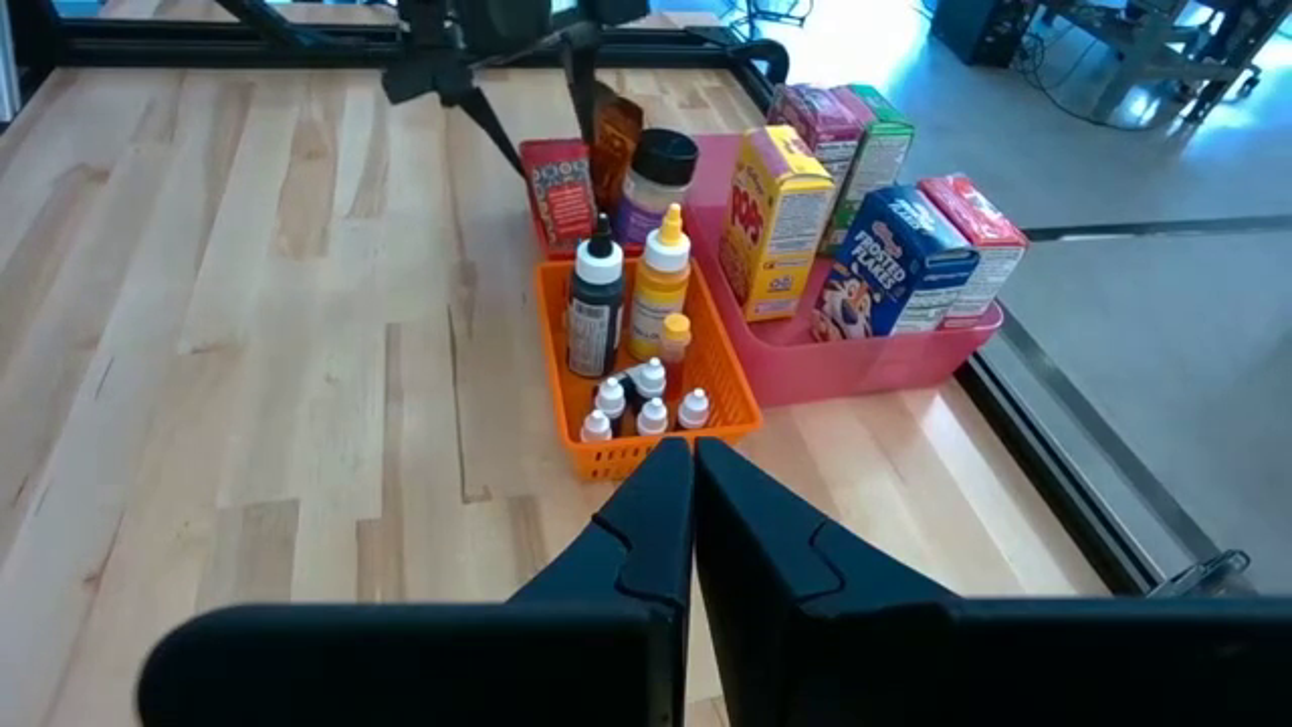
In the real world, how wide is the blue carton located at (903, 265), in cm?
8.0
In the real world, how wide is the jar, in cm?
4.4
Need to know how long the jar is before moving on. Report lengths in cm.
8.2
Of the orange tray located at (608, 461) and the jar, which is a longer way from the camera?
jar
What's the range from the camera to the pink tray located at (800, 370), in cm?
42.2
